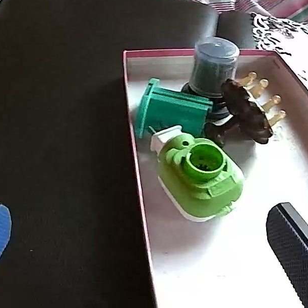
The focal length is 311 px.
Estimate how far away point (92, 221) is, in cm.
22.0
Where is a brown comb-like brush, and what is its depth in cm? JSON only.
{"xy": [249, 112], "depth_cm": 24.6}
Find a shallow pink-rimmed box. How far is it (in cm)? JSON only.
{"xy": [241, 264], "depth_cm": 19.0}
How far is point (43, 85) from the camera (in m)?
0.345
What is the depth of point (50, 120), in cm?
30.1
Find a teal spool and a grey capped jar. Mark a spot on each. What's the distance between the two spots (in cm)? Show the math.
Teal spool: at (173, 110), depth ≈ 26.5 cm
Grey capped jar: at (213, 70), depth ≈ 27.8 cm
Gap across the image ≈ 5.4 cm
Depth gap = 27.8 - 26.5 = 1.3 cm
Total distance = √(gap across the image² + depth gap²) = √(5.4² + 1.3²) = 5.6 cm
